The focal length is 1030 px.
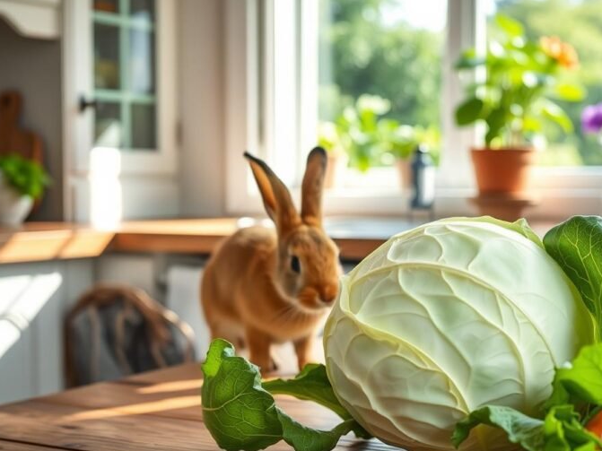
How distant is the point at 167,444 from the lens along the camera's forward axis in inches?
25.9

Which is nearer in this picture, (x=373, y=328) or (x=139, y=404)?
(x=373, y=328)

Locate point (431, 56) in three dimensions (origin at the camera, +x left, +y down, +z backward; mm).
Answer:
(-390, -506, -3071)

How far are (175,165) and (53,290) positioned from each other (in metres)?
0.87

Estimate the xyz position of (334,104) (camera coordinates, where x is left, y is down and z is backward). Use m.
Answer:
(-0.11, -0.38, -3.25)

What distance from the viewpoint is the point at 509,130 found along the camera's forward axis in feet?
9.05

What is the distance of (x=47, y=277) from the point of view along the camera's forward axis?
8.16ft

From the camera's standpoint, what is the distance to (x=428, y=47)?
121 inches

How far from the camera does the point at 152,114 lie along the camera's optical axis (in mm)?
3198

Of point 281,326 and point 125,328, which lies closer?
point 281,326

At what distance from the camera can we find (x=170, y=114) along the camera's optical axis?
3.24 metres

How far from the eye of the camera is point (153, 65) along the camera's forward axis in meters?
3.18

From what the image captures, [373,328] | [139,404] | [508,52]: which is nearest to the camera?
[373,328]

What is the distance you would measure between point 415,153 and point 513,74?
333 mm

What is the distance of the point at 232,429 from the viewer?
61cm

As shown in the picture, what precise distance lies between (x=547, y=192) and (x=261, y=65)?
3.22 ft

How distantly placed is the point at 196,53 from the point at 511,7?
3.24ft

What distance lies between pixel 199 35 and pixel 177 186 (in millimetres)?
483

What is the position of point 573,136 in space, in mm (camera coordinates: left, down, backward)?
(-770, -251, -2876)

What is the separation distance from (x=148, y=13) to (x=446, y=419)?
9.05ft

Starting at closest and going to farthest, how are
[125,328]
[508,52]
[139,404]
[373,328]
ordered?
[373,328], [139,404], [125,328], [508,52]

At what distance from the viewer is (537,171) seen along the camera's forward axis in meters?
2.83
